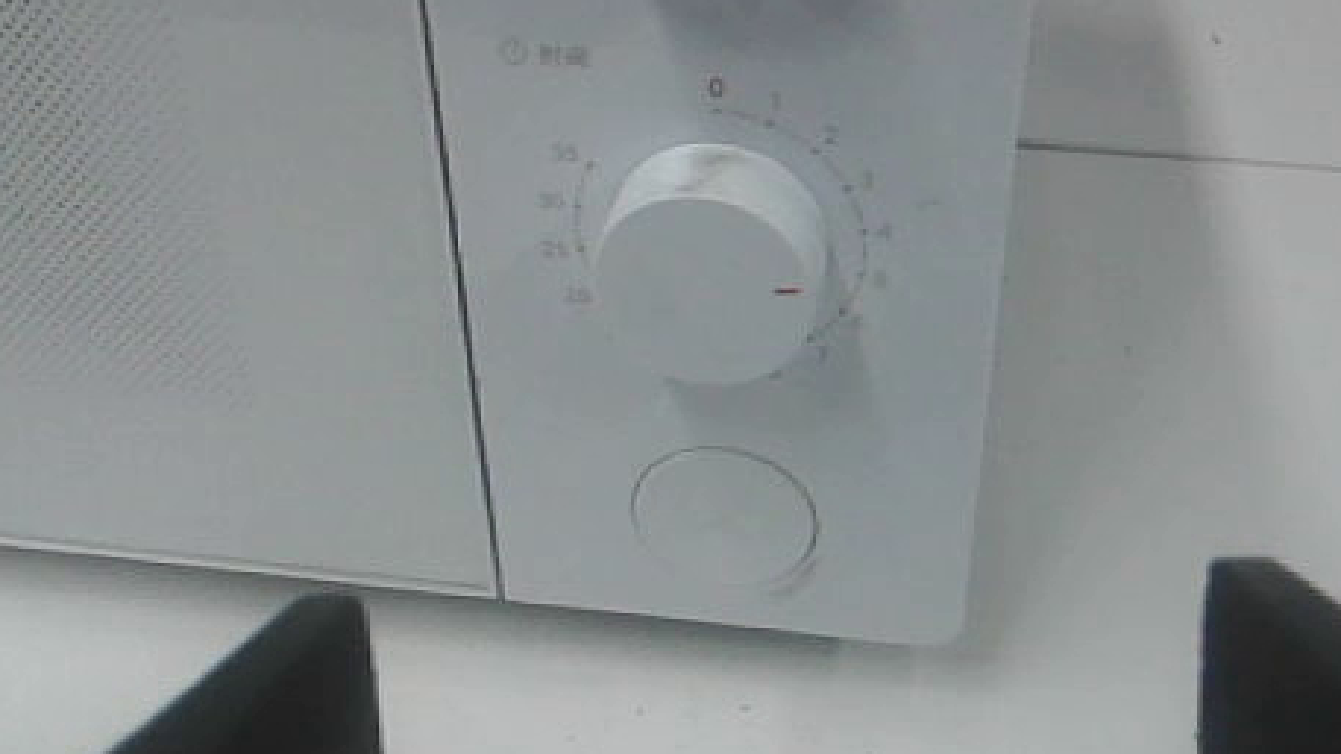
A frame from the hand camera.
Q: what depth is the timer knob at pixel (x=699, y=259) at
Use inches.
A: 8.8 in
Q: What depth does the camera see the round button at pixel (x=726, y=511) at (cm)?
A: 27.3 cm
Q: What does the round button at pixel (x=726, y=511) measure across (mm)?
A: 35 mm
